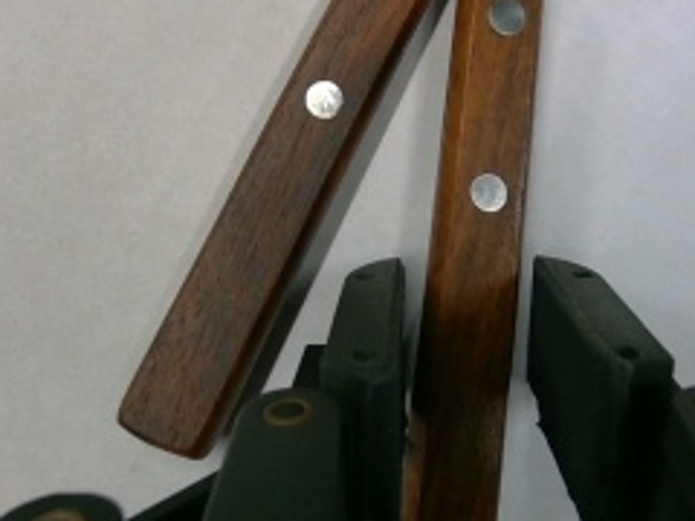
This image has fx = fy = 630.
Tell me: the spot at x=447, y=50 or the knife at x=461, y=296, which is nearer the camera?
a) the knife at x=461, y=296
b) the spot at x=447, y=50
a
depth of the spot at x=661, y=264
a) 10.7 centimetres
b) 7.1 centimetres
a
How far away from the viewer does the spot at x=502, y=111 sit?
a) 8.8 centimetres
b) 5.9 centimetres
a
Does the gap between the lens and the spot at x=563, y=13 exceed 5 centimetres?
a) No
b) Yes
b
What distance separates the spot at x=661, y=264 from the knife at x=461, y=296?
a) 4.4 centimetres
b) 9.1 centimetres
a
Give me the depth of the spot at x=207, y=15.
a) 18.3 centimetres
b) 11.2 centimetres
b
